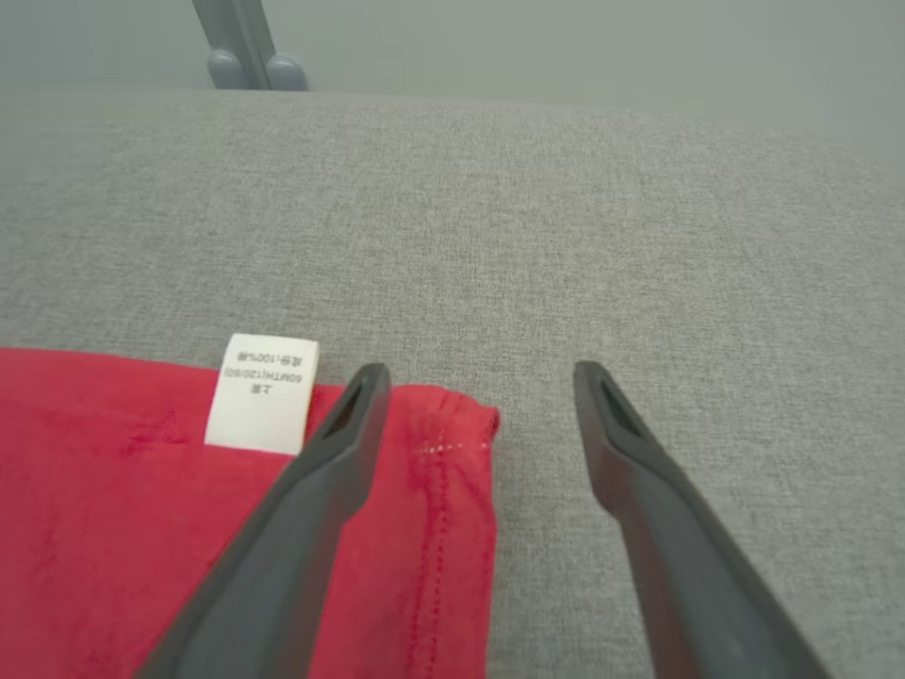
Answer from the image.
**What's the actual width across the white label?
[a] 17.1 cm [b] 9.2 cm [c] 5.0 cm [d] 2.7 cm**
[d] 2.7 cm

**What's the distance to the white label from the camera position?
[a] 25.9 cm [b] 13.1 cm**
[b] 13.1 cm

